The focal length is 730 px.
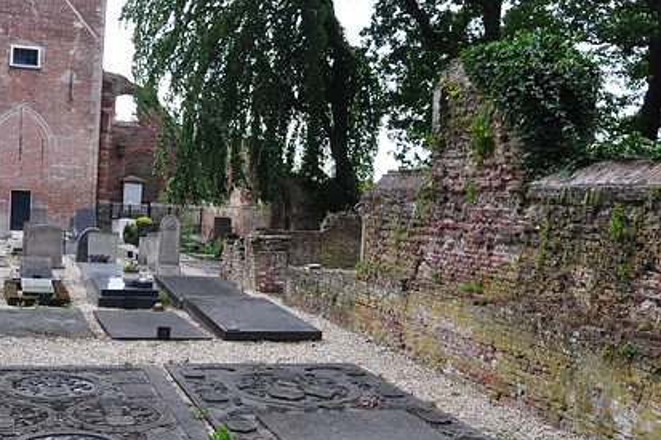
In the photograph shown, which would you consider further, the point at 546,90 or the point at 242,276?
the point at 242,276

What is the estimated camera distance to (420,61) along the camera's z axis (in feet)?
61.7

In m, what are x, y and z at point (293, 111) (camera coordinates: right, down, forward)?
(-0.93, -2.68, 18.22)

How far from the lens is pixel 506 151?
847cm

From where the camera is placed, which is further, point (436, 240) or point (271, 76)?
point (271, 76)

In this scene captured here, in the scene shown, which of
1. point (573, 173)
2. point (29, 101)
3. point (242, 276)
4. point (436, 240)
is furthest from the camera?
point (29, 101)

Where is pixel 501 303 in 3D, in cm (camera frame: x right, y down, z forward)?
(190, 94, 826)

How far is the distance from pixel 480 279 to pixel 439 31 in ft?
37.5

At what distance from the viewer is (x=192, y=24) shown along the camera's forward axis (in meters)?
16.8

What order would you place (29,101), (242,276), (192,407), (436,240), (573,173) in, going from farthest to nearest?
(29,101) > (242,276) > (436,240) > (573,173) > (192,407)

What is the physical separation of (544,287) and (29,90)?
2849cm

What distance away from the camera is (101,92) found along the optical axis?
32.6 metres

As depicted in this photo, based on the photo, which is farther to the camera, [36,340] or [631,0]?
[631,0]

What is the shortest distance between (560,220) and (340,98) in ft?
41.8

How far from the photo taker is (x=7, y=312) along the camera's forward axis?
10487 mm

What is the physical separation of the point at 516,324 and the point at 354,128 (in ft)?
43.4

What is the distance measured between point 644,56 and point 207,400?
1317 centimetres

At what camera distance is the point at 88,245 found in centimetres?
1821

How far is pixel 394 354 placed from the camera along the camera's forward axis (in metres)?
9.85

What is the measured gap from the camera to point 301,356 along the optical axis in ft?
31.1

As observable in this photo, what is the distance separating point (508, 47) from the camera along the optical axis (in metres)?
8.70

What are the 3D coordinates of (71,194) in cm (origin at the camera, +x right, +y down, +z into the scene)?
(-1150, -114, 3172)

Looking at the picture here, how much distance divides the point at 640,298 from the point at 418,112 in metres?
13.1
